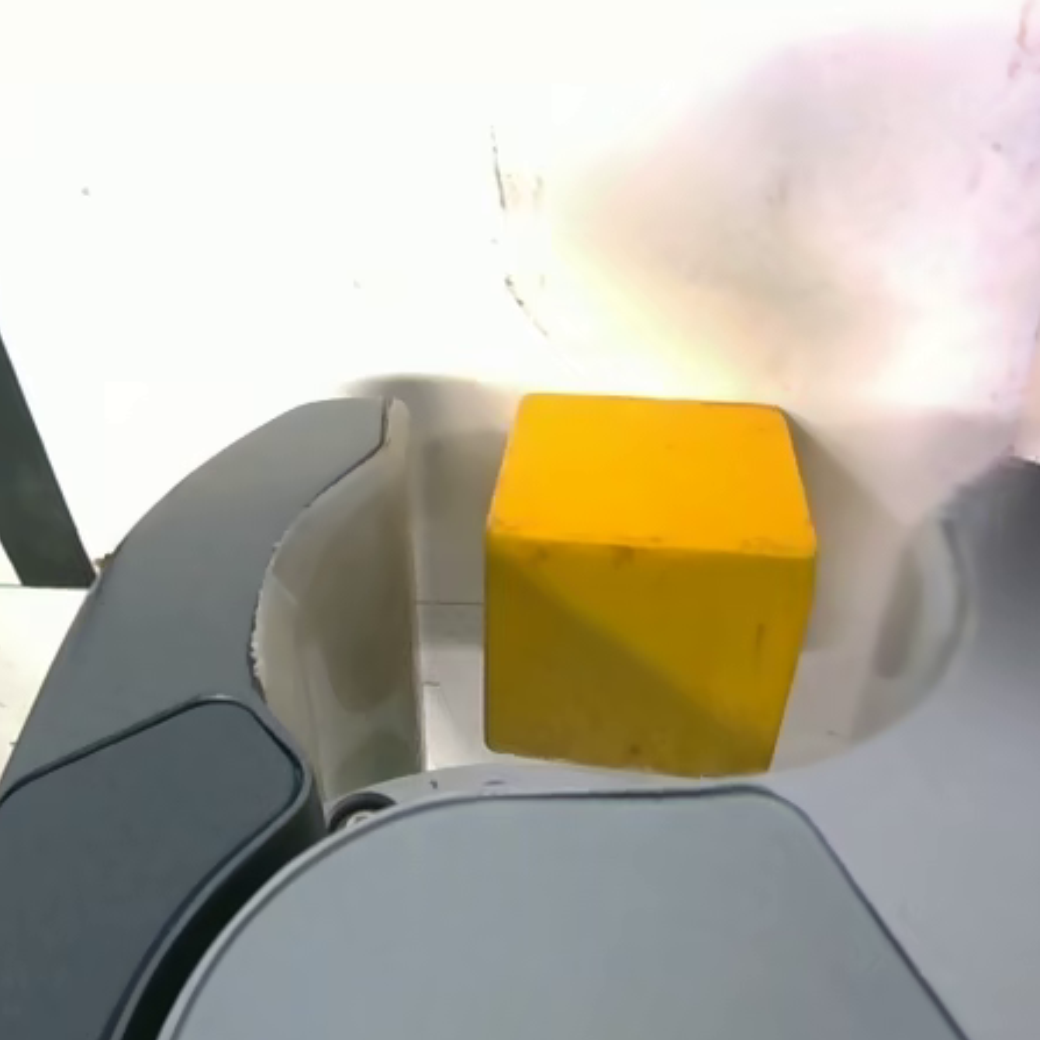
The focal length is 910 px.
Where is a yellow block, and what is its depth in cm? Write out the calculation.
Pixel: (647, 533)
Edges: (486, 576), (811, 596)
Apparent span = √((811 − 486)² + (596 − 576)²) = 326 px
Actual span ≈ 3.9 cm
Distance = focal length × actual span / apparent span = 910 × 3.9 / 326 = 10.9 cm
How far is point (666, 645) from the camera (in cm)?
11.5
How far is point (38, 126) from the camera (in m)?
0.140
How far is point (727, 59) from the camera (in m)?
0.115
